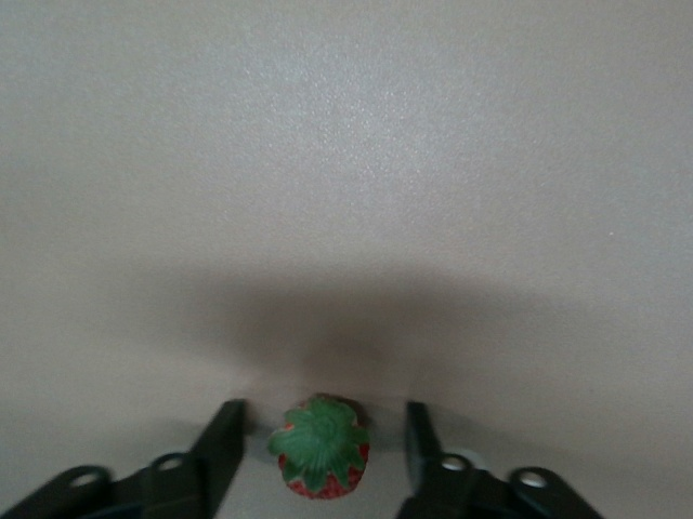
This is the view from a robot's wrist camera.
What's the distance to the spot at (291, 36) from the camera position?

The spot at (291, 36) sits about 14 cm away.

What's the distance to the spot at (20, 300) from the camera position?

The spot at (20, 300) sits about 15 cm away.

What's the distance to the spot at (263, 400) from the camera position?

The spot at (263, 400) sits about 15 cm away.

